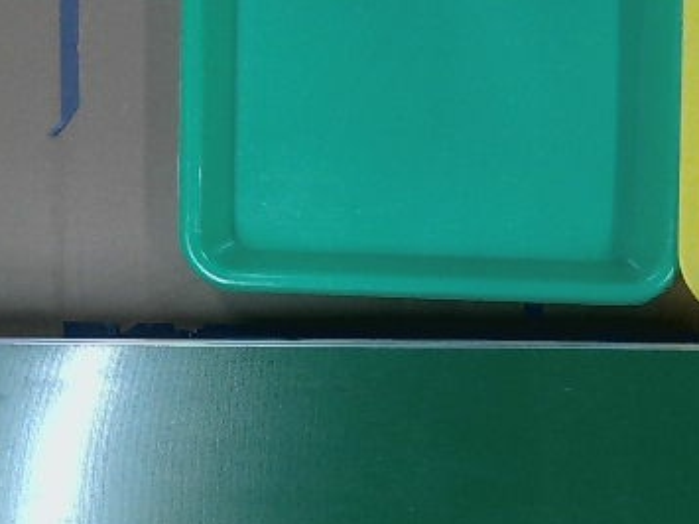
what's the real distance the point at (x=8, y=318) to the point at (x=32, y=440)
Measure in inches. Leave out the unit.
4
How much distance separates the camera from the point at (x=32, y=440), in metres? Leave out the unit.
0.43
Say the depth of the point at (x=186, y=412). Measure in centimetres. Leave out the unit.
42
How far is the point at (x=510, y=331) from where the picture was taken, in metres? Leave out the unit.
0.48
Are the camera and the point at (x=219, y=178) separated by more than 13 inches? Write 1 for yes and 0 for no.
1
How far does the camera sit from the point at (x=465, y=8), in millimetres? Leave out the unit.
472
